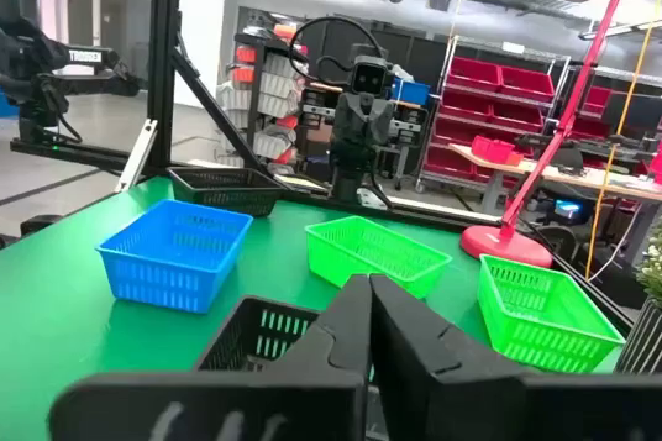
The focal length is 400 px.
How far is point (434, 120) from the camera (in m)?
4.128
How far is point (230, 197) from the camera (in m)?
0.594
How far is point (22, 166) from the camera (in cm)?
311.8
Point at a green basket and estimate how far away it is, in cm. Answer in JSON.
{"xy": [552, 331], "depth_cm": 37.4}
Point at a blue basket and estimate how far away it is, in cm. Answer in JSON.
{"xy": [162, 281], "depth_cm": 35.9}
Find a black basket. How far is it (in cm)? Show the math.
Location: (236, 189)
Endpoints: (170, 174), (278, 198)
Size in pixels = √((278 − 170)² + (198 − 174)²) = 111 px
Actual size ≈ 16.9 cm
Depth = focal length × actual size / size in pixels = 400 × 16.9 / 111 = 60.9 cm
